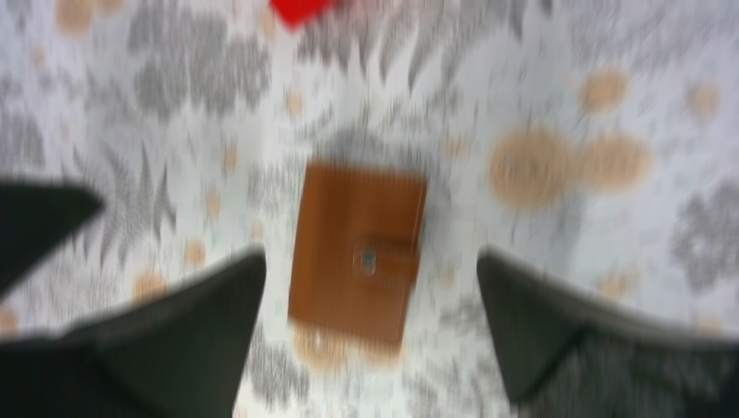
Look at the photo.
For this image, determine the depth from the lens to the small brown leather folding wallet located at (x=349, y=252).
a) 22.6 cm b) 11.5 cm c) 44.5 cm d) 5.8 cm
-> a) 22.6 cm
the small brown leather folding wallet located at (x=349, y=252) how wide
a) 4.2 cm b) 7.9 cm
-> b) 7.9 cm
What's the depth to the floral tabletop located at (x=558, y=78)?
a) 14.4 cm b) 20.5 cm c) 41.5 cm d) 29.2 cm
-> b) 20.5 cm
